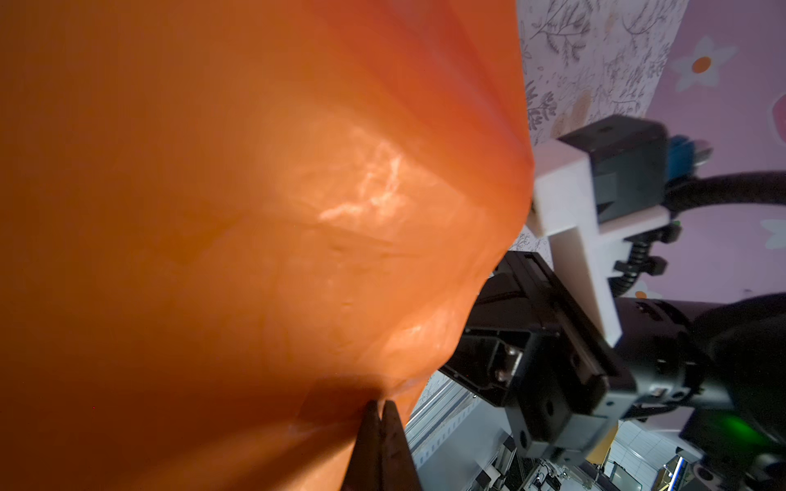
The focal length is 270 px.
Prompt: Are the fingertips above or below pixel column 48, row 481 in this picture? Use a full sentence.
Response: In the picture, the fingertips are above pixel column 48, row 481.

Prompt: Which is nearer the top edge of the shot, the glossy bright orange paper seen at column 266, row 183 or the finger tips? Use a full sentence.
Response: The glossy bright orange paper seen at column 266, row 183 is closer to the top edge than the finger tips.

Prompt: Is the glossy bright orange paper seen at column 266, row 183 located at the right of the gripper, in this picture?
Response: no

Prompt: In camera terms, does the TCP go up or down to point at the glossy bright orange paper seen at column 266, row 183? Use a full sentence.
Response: The gripper, to aim squarely at the glossy bright orange paper seen at column 266, row 183, must move in the image up.

